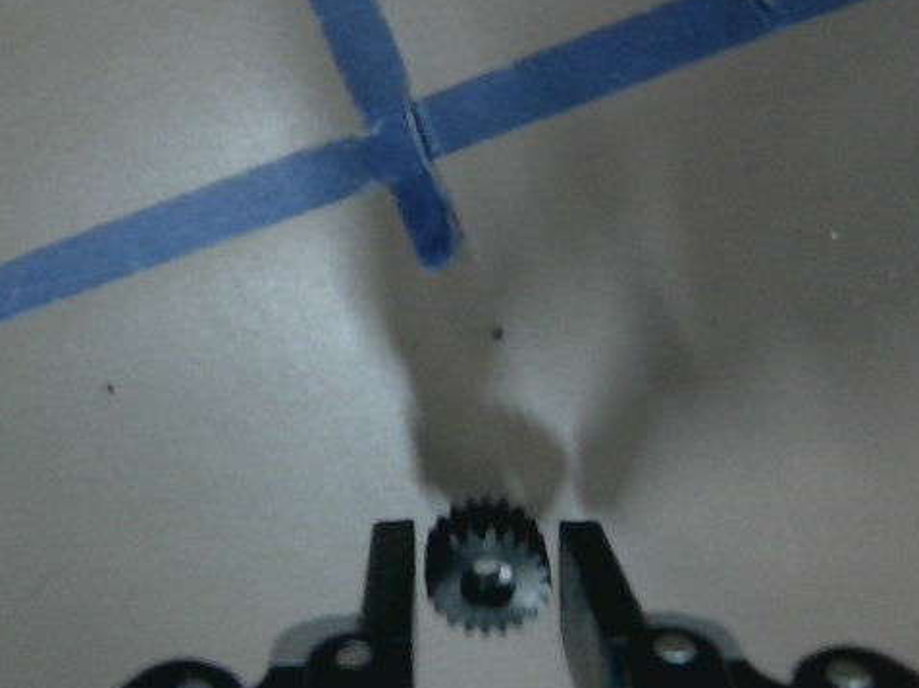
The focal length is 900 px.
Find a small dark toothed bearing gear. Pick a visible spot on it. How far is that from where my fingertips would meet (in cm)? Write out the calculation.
Where the fingertips would meet: pixel (486, 577), depth ≈ 16.0 cm
Small dark toothed bearing gear: pixel (486, 561), depth ≈ 15.8 cm
Forward = object depth − fingertip depth = 15.8 − 16.0 = -0.2 cm
Right of the fingertips ≈ 0.0 cm
Down from the fingertips ≈ -0.3 cm
Total distance = √(forward² + right² + down²) = √((-0.2)² + 0.0² + (-0.3)²) = 0.4 cm
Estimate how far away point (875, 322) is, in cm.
14.8
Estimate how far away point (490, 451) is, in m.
0.166
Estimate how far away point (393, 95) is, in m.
0.143
